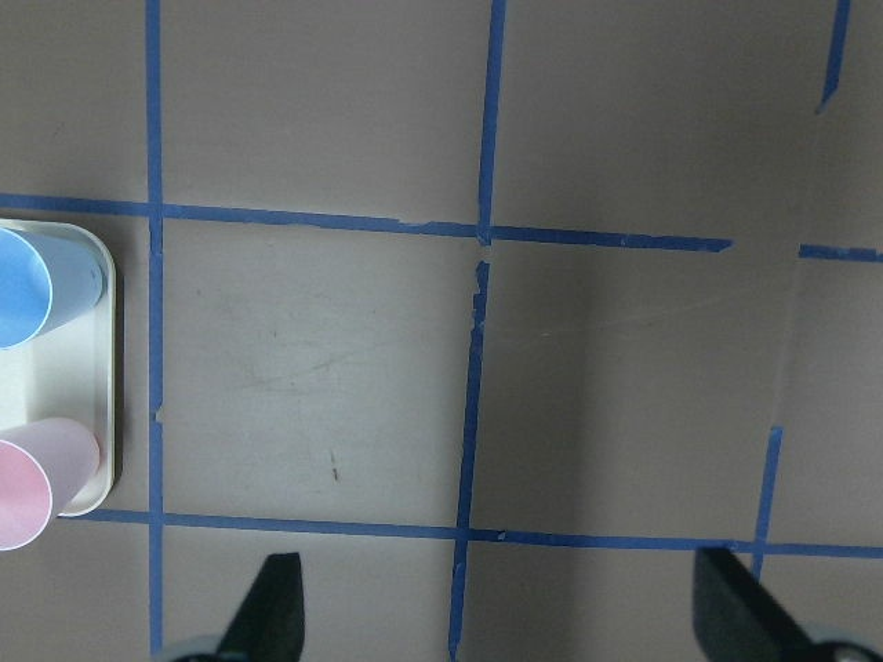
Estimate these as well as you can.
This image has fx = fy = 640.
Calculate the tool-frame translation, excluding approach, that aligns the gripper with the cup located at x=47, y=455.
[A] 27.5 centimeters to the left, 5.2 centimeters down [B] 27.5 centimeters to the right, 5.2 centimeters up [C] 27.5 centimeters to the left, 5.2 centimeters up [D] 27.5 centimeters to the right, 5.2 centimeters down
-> A
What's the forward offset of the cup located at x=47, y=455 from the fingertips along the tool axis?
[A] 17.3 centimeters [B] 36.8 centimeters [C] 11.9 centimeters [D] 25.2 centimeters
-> D
